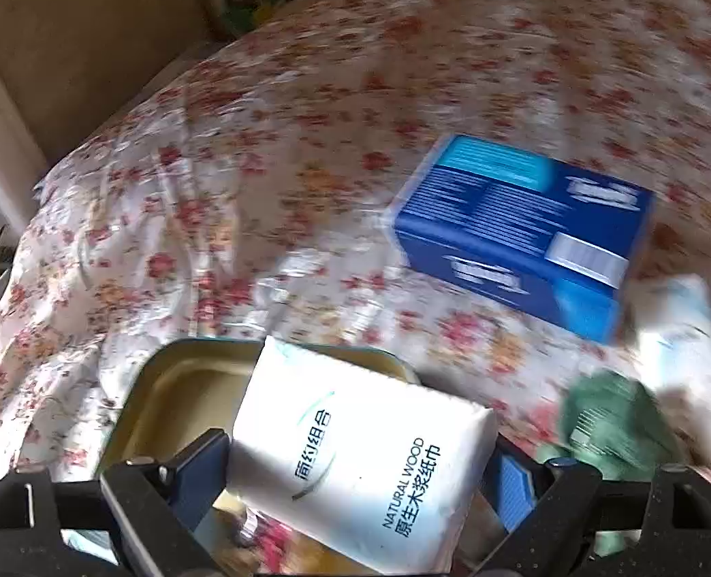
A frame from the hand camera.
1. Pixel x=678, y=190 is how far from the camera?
~33.8 centimeters.
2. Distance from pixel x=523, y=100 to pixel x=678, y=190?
~18.3 centimeters.
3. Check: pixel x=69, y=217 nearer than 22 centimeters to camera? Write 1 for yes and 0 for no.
0
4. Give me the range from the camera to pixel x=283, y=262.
~40.6 centimeters.
